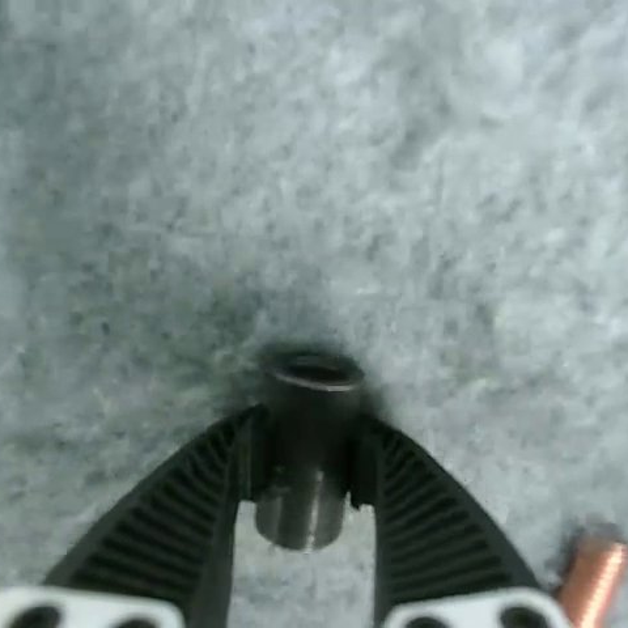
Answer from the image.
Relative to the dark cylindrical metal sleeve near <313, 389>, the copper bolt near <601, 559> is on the right in the image.
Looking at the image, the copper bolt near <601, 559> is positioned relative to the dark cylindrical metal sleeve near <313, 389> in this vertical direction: down.
